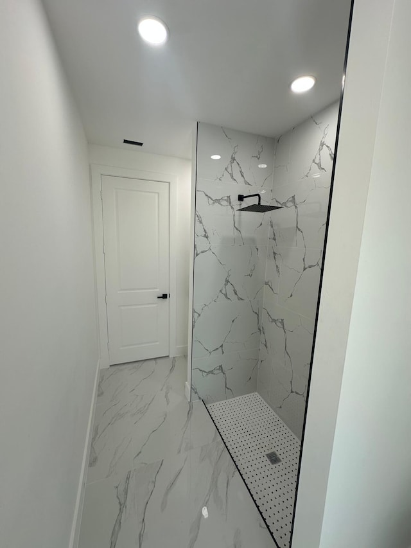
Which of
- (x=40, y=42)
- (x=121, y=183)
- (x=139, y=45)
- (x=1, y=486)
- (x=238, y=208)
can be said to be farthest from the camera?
(x=121, y=183)

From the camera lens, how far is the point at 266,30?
999 mm

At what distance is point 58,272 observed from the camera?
1.01 m

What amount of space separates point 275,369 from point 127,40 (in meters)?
2.49

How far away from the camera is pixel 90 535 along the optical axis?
46.3 inches

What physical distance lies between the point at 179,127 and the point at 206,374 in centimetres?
224

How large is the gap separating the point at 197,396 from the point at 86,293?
142cm

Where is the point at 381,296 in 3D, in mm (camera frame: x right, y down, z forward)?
(538, 69, 676)

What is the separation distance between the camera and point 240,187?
199cm

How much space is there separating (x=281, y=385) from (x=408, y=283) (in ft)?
5.31

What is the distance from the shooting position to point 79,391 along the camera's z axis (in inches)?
55.4

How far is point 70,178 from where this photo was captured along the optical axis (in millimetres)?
1357

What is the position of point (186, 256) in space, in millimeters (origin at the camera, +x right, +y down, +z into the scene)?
(-243, -222, 2838)

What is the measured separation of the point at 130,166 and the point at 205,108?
3.78ft

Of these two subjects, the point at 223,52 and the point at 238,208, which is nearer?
the point at 223,52

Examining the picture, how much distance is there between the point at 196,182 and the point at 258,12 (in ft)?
3.38

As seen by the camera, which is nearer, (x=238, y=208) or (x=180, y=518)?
(x=180, y=518)

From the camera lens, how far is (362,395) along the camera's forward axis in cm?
72

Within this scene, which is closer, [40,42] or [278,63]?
[40,42]

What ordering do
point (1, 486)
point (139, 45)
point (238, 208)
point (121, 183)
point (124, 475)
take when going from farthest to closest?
point (121, 183) → point (238, 208) → point (124, 475) → point (139, 45) → point (1, 486)

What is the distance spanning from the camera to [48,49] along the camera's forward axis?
957mm

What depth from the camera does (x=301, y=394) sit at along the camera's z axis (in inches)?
70.5

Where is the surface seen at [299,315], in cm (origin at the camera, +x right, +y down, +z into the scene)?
(77, 33, 180)
